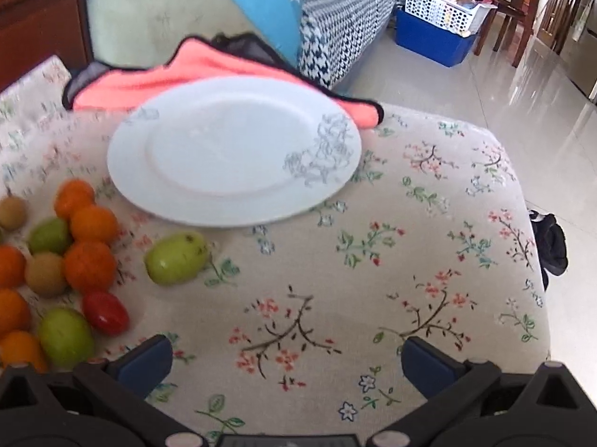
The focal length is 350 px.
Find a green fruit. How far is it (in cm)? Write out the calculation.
Pixel: (179, 257)
Edge pixels: (169, 237), (185, 280)
Apparent span = √((185 − 169)² + (280 − 237)²) = 46 px
Actual span ≈ 2.5 cm
Distance from the camera = focal length × actual span ÷ apparent span = 350 × 2.5 ÷ 46 = 19.0 cm
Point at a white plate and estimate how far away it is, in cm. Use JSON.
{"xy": [224, 152], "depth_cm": 26.9}
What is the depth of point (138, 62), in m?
0.42
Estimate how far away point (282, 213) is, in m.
0.22
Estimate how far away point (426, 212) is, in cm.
25.5
